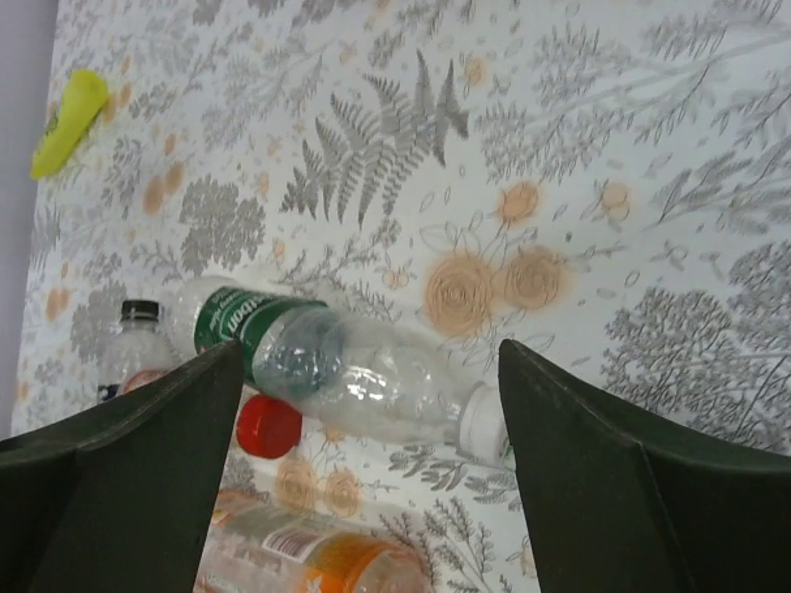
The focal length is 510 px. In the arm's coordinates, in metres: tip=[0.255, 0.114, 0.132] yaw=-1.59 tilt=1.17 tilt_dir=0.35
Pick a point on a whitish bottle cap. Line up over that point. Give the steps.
Whitish bottle cap: at (482, 430)
Going straight down, the gripper lands at: (537, 358)
Gap right in the picture: about -0.010 m
Gap up in the picture: about -0.030 m
Picture right, in the arm's axes = (cos(yaw), sin(yaw)) = (cos(-1.59), sin(-1.59)) = (-0.019, -1.000)
Picture up, in the arm's axes = (-sin(yaw), cos(yaw)) = (1.000, -0.019)
Move = gap right * picture right + gap up * picture up = -0.010 * (-0.019, -1.000) + (-0.030) * (1.000, -0.019) = (-0.030, 0.011) m
Goal = tip + move = (0.255, 0.114) + (-0.030, 0.011) = (0.225, 0.125) m
Distance to move = sqrt((-0.030)^2 + 0.011^2) = 0.032 m
Already lined up (within 0.02 m)? 0.032 >= 0.02, so no
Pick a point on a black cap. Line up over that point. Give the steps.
Black cap: at (134, 309)
Going straight down, the gripper lands at: (537, 358)
Gap right in the picture: about -0.335 m
Gap up in the picture: about 0.044 m
Picture right, in the arm's axes = (cos(yaw), sin(yaw)) = (cos(-1.59), sin(-1.59)) = (-0.019, -1.000)
Picture up, in the arm's axes = (-sin(yaw), cos(yaw)) = (1.000, -0.019)
Move = gap right * picture right + gap up * picture up = -0.335 * (-0.019, -1.000) + 0.044 * (1.000, -0.019) = (0.050, 0.334) m
Goal = tip + move = (0.255, 0.114) + (0.050, 0.334) = (0.305, 0.448) m
Distance to move = sqrt(0.050^2 + 0.334^2) = 0.338 m
Already lined up (within 0.02 m)? 0.338 >= 0.02, so no
